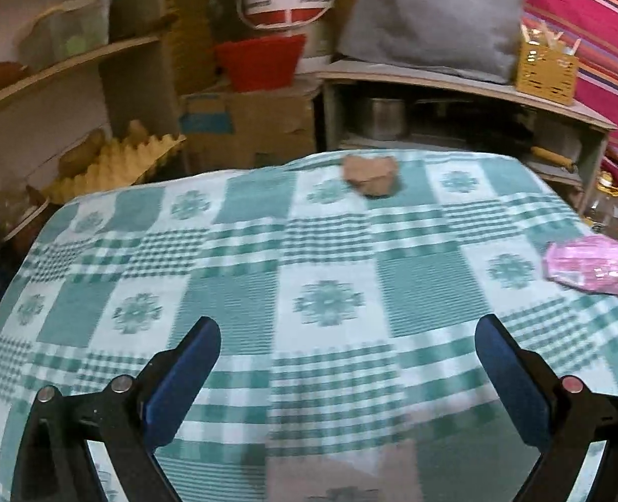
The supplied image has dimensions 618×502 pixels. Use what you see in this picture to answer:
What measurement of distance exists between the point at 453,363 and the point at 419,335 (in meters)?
0.031

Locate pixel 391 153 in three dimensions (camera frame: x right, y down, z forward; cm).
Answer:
(10.2, -12.2, 36.9)

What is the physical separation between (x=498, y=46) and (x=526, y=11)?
1.111 ft

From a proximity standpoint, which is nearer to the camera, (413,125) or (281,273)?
(281,273)

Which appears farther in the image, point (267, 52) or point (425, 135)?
point (425, 135)

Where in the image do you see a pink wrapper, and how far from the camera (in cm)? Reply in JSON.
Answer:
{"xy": [602, 267], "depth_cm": 17.7}

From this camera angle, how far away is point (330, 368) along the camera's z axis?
186 millimetres

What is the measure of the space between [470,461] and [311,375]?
0.360 feet

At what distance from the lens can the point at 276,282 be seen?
24.6 cm

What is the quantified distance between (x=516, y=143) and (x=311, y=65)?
23.42 inches

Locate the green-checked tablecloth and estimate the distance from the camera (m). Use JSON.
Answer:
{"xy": [255, 274], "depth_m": 0.255}

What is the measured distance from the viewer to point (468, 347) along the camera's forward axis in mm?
184

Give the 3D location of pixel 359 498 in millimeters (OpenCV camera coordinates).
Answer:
(21, 129, 123)

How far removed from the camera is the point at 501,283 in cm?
22.0

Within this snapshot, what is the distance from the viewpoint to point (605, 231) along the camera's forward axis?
74.9cm

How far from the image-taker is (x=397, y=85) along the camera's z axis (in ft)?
2.392

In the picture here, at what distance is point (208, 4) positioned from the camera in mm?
671

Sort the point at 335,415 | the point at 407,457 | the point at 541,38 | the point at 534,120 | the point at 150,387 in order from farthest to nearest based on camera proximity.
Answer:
the point at 534,120
the point at 541,38
the point at 335,415
the point at 407,457
the point at 150,387

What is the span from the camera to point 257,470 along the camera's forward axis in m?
0.139
